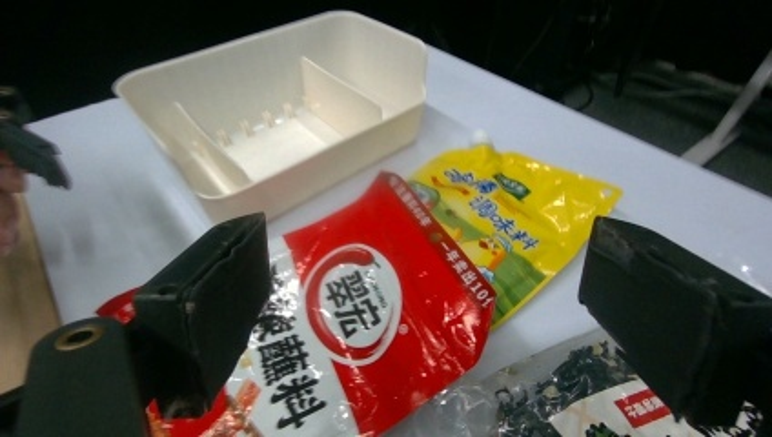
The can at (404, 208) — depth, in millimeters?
not in view
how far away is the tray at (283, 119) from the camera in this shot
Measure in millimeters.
425 millimetres
